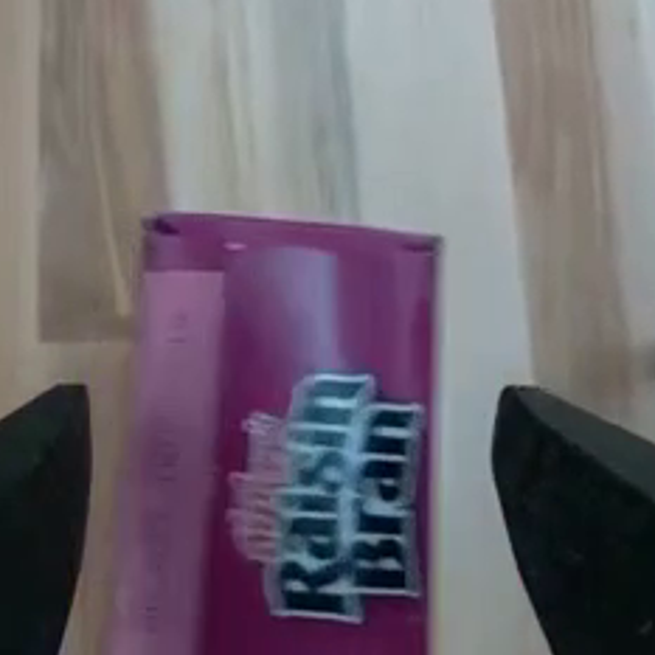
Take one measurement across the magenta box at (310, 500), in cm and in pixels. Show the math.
True size: about 3.8 cm
Opposite edges: (121, 491), (427, 506)
Size in the image = sqrt((427 - 121)^2 + (506 - 491)^2) = 306 px
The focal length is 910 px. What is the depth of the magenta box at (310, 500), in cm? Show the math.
Depth = focal length * true size / size in the image = 910 * 3.8 / 306 = 11.3 cm
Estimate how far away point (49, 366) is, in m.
0.24
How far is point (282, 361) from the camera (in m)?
0.12
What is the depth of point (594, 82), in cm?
26.1
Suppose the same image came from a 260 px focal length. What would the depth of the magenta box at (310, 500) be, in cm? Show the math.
Depth = focal length * true size / size in the image = 260 * 3.8 / 306 = 3.2 cm
